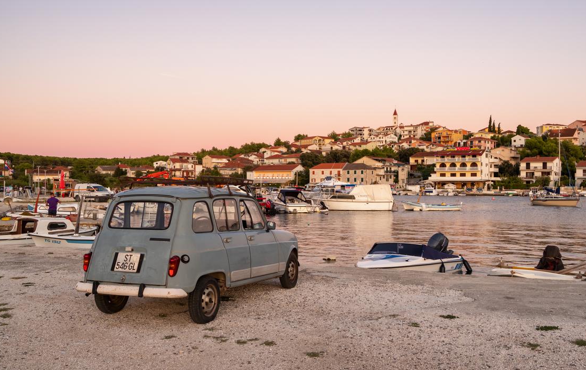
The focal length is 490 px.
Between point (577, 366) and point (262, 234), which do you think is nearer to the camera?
point (577, 366)

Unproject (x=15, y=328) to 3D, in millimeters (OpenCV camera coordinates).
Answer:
(-3877, 1998, 6830)

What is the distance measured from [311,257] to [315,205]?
43.0 metres

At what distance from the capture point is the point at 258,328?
6.78m

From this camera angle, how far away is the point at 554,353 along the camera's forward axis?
5653 millimetres

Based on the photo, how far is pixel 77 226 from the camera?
759 inches

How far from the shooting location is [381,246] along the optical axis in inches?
662

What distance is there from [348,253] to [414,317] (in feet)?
51.2

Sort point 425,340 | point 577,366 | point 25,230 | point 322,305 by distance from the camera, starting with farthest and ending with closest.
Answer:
point 25,230 > point 322,305 > point 425,340 > point 577,366

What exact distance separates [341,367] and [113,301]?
4.10m

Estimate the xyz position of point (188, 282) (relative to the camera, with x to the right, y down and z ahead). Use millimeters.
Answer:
(-1428, 1340, 6671)

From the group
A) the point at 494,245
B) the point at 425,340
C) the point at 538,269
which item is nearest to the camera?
the point at 425,340

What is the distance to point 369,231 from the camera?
3723 centimetres

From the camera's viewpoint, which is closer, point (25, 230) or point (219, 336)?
point (219, 336)

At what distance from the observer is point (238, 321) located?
7182mm

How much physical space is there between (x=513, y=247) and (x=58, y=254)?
864 inches

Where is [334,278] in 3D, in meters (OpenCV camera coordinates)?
(0.94, 2.13, 10.98)

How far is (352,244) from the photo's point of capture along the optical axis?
27619 millimetres

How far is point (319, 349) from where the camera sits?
589 centimetres

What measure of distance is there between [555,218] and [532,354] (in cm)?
5383

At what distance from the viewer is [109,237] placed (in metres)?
7.08

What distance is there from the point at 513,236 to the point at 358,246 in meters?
13.3

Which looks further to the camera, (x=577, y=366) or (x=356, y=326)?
(x=356, y=326)
